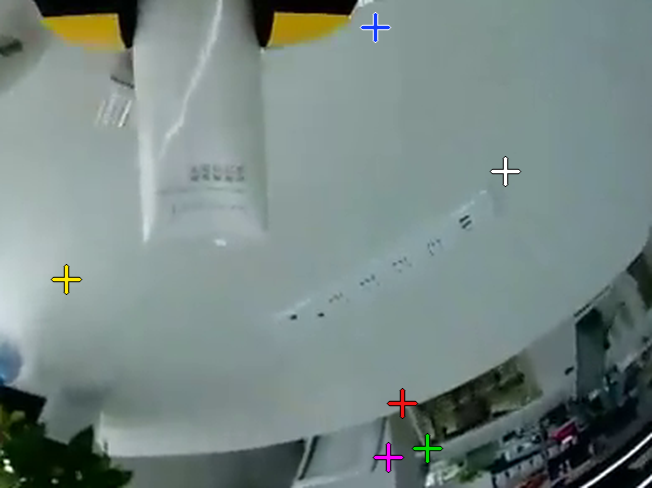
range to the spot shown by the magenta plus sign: 211 cm
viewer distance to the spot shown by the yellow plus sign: 33 cm
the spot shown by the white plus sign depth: 34 cm
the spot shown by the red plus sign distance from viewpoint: 81 cm
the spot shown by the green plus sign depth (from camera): 192 cm
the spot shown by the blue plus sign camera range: 22 cm
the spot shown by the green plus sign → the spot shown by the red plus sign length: 151 cm
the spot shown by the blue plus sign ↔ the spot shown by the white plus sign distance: 21 cm
